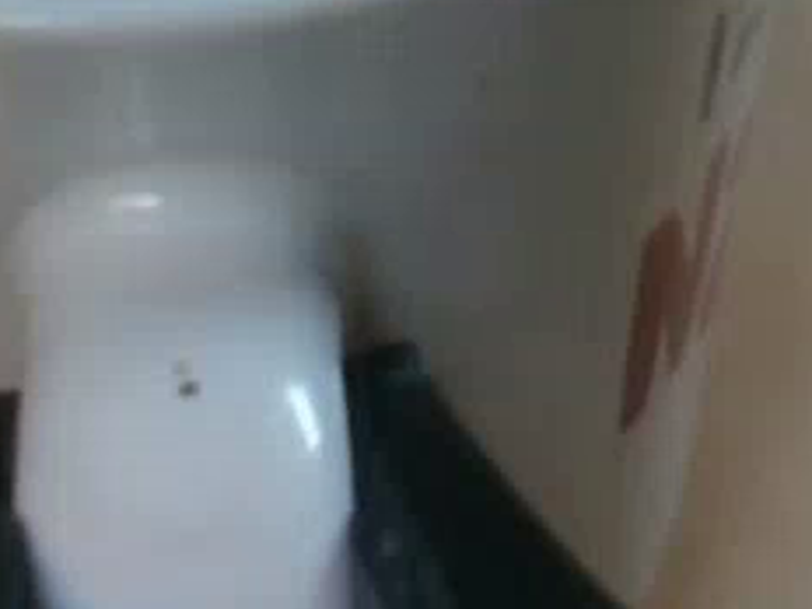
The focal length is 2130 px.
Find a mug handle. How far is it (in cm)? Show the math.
Position in the image: (180, 446)
Endpoints: (19, 512), (351, 500)
Size in pixels = sqrt((351 - 19)^2 + (512 - 500)^2) = 332 px
Physical size ≈ 1.5 cm
Depth = focal length * physical size / size in pixels = 2130 * 1.5 / 332 = 9.6 cm
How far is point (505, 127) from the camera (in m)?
0.119
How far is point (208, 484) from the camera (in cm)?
9.6
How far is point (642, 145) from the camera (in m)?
0.130
